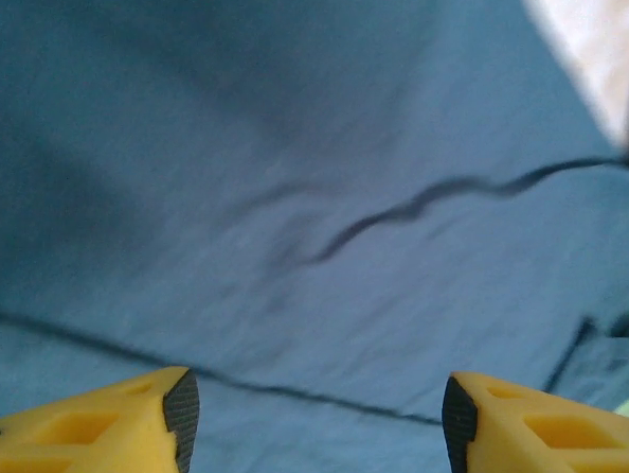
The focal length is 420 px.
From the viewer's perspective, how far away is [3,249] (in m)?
0.099

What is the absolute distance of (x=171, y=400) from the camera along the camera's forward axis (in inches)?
3.13

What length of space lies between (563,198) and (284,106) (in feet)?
0.673

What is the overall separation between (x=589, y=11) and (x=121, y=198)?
24.6 cm

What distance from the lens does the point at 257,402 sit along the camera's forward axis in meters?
0.158

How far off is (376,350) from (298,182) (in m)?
0.091

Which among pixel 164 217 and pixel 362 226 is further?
pixel 362 226

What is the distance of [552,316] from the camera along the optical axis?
29.2 centimetres

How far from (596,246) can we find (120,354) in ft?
1.061

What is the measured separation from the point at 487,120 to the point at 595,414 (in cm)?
15.1

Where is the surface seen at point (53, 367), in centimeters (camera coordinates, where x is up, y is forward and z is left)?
(-3.6, 11.3, 7.1)

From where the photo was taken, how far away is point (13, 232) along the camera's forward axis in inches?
3.90

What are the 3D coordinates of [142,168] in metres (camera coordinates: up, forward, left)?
(0.018, 0.112, 0.046)

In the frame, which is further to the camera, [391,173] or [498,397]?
[391,173]

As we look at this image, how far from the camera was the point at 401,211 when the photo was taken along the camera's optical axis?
0.174 m

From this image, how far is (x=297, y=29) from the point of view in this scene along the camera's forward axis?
0.416 ft

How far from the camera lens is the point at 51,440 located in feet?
0.220

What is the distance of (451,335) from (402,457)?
0.241ft

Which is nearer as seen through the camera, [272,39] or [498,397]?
[498,397]

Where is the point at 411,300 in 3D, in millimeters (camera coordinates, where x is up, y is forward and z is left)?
(-30, 194, -45)

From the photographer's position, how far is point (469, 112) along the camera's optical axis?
0.598ft

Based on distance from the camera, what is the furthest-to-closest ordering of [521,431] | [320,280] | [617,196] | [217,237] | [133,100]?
[617,196]
[320,280]
[217,237]
[133,100]
[521,431]

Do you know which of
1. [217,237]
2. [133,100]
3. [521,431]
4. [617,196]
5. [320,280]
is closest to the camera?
[521,431]
